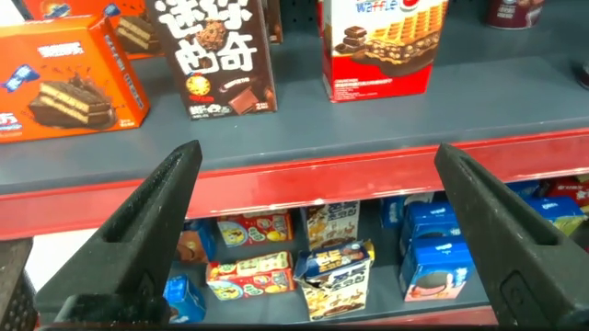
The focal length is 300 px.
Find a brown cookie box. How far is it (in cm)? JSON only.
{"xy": [216, 55], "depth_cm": 26.3}
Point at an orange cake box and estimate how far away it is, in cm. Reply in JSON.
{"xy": [68, 78], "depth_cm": 26.8}
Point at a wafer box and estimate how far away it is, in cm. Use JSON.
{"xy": [382, 46], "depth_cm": 27.2}
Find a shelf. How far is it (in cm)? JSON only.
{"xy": [304, 129], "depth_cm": 28.4}
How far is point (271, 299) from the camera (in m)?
0.583
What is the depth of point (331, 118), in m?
0.293
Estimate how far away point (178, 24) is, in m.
0.243
